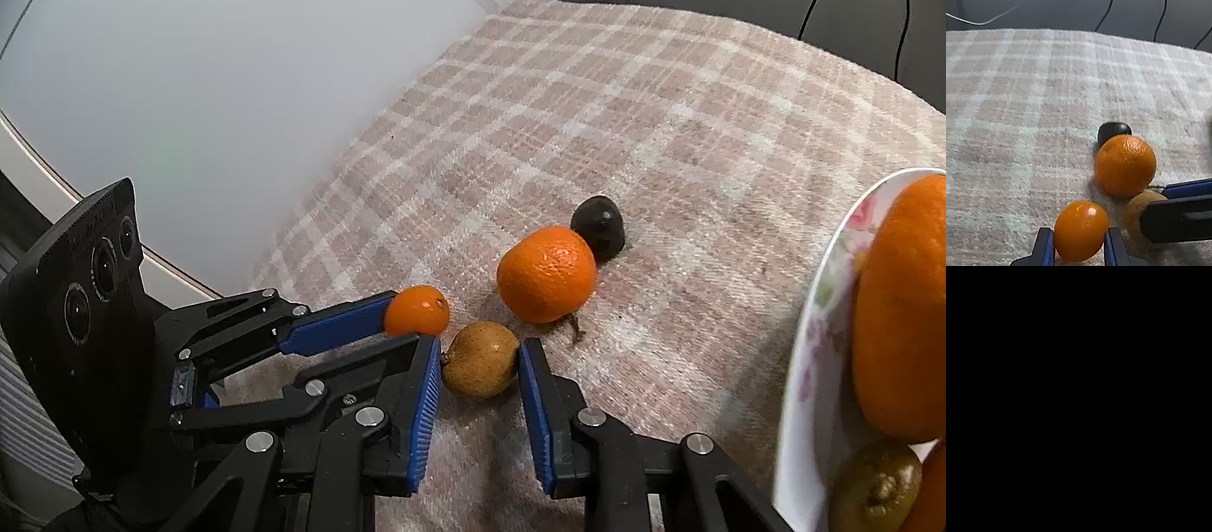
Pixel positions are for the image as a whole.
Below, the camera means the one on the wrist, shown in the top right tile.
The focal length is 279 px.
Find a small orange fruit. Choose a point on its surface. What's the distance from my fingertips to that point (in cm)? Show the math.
Where the fingertips would meet: at (1079, 236), depth ≈ 13.1 cm
Small orange fruit: at (1079, 231), depth ≈ 11.6 cm
Forward = object depth − fingertip depth = 11.6 − 13.1 = -1.5 cm
Right of the fingertips ≈ 0.0 cm
Down from the fingertips ≈ -0.6 cm
Total distance = √(forward² + right² + down²) = √((-1.5)² + 0.0² + (-0.6)²) = 1.6 cm
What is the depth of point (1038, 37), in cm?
30.9
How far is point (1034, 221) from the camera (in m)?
0.145
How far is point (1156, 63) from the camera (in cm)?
30.0
